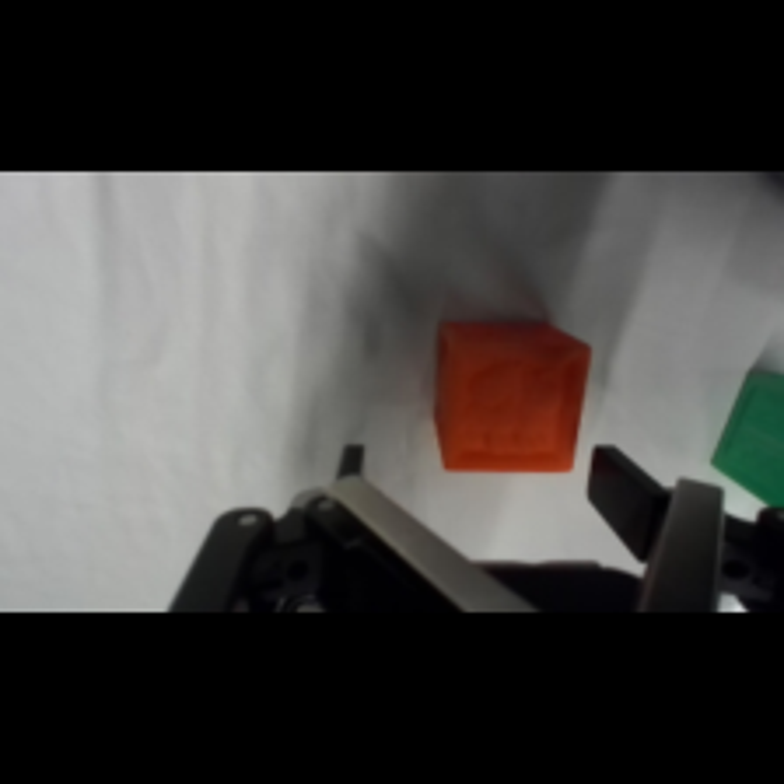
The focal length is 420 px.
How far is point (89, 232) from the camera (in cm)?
20.0
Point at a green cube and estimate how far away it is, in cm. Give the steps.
Pixel: (750, 453)
Edge pixels: (749, 376), (749, 491)
Span in the image = 491 - 376 = 115 px
Physical span ≈ 5.8 cm
Depth = focal length × physical span / span in the image = 420 × 5.8 / 115 = 21.2 cm
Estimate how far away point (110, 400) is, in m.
0.23
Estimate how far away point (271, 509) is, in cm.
24.6
